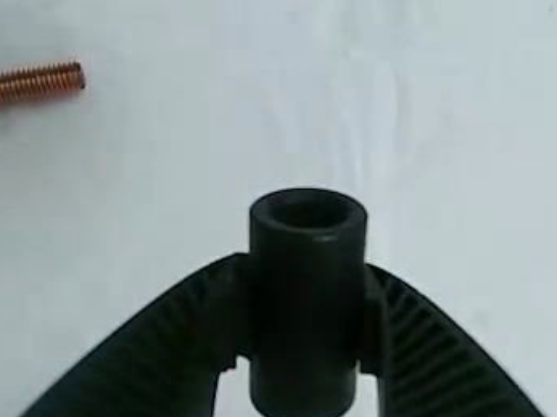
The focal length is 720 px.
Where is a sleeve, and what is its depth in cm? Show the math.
Position in the image: (308, 274)
Endpoints: (253, 308), (364, 308)
Apparent size = 364 − 253 = 111 px
Physical size ≈ 1.9 cm
Distance = focal length × physical size / apparent size = 720 × 1.9 / 111 = 12.3 cm
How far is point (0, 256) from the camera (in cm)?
22.1
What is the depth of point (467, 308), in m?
0.24
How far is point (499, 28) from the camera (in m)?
0.24
